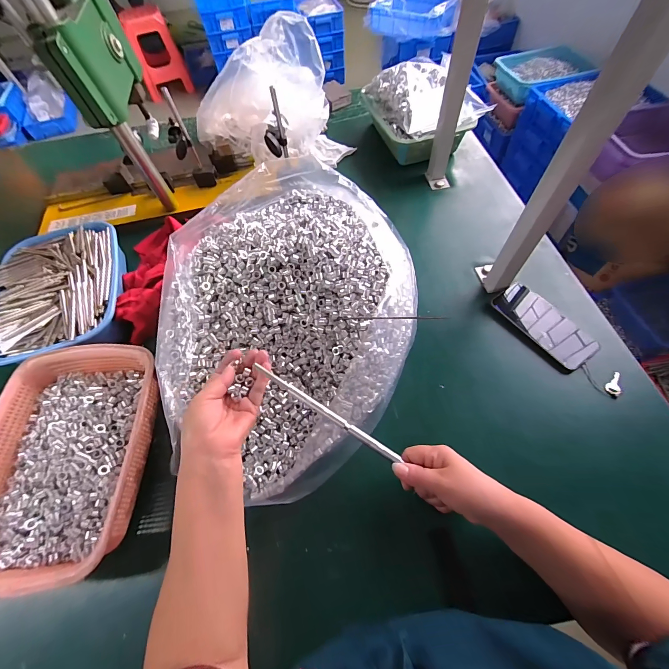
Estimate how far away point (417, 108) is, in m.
0.674
